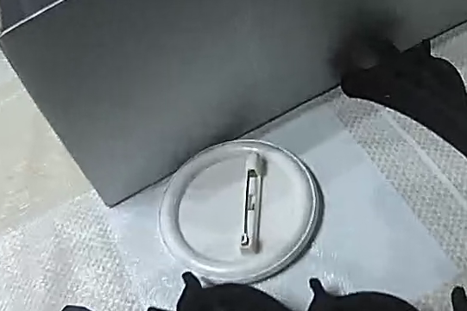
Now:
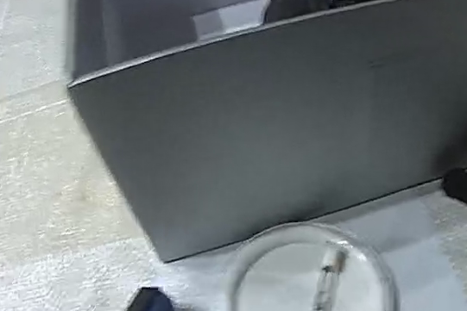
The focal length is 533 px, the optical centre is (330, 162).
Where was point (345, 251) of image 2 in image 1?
[264, 155]
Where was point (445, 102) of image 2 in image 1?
[320, 4]
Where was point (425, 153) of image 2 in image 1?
[320, 59]
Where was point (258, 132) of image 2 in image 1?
[162, 55]
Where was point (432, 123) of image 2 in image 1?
[314, 27]
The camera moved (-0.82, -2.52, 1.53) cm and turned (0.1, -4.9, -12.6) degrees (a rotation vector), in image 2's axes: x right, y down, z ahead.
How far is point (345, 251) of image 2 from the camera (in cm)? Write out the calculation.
Same point in image 1: (264, 155)
Lens distortion: small
Corrected for the turn = (264, 155) rotated by (-0.1, 4.9, 12.6) degrees = (313, 147)
Parallax in y = 147 - 251 = -104 px
Pixels from centre = 147 - 162 = -15 px
Depth = (focal length · move down - pixels from centre · move ahead) / parallax = (533 · (-2.52) - (-15) · 1.53) / (-104) = (-1343.16 - (-22.95)) / (-104) = -1320.21 / (-104) = 12.7 cm
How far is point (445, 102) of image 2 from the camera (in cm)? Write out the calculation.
Same point in image 1: (320, 4)
Lens distortion: too large to triangulate
Estimated depth ≈ 11.7 cm
